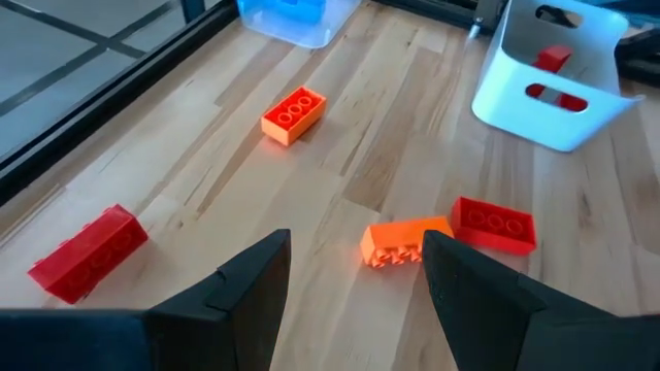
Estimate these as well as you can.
<question>If the orange block at (390, 243) were pushed toward the left edge of the photo, would it get horizontally farther from the red block at (90, 254)? Return JSON.</question>
<answer>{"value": "no"}</answer>
<question>Looking from the camera, where would a wedge on the orange block at (390, 243) stop it from drifting sideways into the red block at (90, 254), right or left? Return JSON.</question>
<answer>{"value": "left"}</answer>
